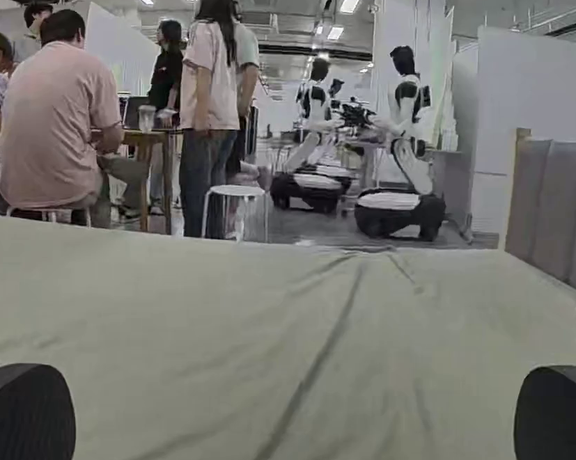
Please tell me the depth of pixel (437, 431) as seen from the camera. Answer in inches. Just the number.
=> 15.5
How far from the camera would you say pixel (335, 311) is, in inches? Just the number.
=> 27.5
Tell me the distance from the viewpoint to pixel (418, 411). Answer in inches. Just the number.
=> 17.0
Depth of pixel (423, 386) from the viewer, in inches? Just the number.
=> 19.0
Less than 30 inches from the camera: is that where pixel (355, 433) is? (yes/no)
=> yes
Need depth of pixel (135, 390) from the camera. Answer in inches. Just the number.
=> 17.1
Let me check the distance from pixel (423, 386) to pixel (355, 433). Answer in inches. Just the number.
=> 5.3
What is the depth value of pixel (471, 224), in inches? Just the number.
=> 119.5
